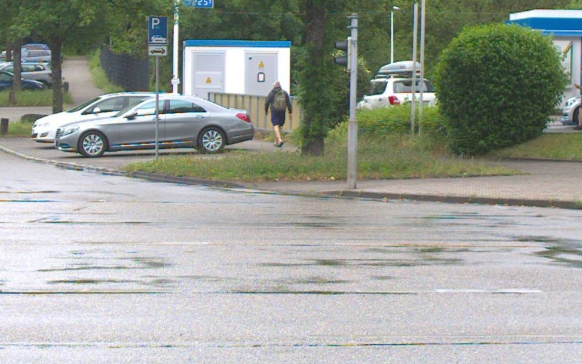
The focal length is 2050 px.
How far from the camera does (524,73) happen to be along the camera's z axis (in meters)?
44.7

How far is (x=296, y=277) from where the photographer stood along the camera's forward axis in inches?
734

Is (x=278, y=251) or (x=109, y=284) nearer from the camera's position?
(x=109, y=284)

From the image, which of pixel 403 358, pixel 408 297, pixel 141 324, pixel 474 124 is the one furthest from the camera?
pixel 474 124

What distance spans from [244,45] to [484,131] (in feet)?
114

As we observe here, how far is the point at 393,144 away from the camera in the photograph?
43.7 metres

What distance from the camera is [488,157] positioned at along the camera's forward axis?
4547 centimetres

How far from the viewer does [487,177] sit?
39381 millimetres

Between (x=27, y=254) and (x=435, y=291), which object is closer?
(x=435, y=291)

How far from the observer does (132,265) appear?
19.8m

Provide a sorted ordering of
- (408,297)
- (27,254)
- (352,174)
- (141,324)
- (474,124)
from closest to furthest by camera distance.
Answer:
(141,324), (408,297), (27,254), (352,174), (474,124)

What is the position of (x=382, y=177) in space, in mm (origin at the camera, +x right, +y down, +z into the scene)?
(1750, -93, 39378)

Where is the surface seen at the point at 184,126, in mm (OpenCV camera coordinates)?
(-2695, -1402, 51785)

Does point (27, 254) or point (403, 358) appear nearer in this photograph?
point (403, 358)

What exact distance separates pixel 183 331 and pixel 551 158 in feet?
99.7

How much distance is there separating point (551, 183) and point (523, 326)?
73.3 feet

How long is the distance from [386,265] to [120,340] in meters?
6.78

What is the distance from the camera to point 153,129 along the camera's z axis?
51.7 m

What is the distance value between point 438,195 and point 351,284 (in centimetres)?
1616

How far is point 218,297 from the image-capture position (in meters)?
16.8

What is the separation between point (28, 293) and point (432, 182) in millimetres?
21921

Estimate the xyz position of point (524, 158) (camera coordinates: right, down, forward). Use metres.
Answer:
(5.05, -0.51, 44.59)

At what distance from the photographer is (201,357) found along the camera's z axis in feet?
41.9
